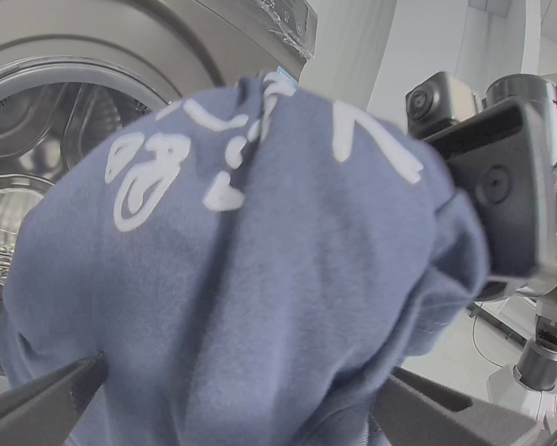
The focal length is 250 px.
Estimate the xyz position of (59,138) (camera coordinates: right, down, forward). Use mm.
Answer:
(-388, -162, 332)

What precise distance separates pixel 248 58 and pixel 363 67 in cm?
205.7

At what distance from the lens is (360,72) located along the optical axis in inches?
73.30

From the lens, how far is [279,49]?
12.31 inches

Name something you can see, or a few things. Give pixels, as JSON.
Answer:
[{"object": "hanging garment", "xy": [238, 326]}]

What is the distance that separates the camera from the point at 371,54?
1922mm

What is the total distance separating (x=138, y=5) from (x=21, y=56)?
0.356ft

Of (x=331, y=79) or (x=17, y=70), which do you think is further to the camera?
(x=331, y=79)

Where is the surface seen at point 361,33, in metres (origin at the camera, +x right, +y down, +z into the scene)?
(0.676, -1.383, 1.611)

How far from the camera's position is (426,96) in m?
0.108

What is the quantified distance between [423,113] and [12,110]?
0.530m

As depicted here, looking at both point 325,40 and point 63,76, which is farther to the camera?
point 325,40

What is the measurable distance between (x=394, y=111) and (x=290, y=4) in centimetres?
232.4

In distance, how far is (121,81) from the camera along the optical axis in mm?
176

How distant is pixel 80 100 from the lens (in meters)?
0.340

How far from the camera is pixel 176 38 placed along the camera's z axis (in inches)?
7.86

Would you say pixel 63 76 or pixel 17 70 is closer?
pixel 17 70

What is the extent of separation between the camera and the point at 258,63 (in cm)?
29.6
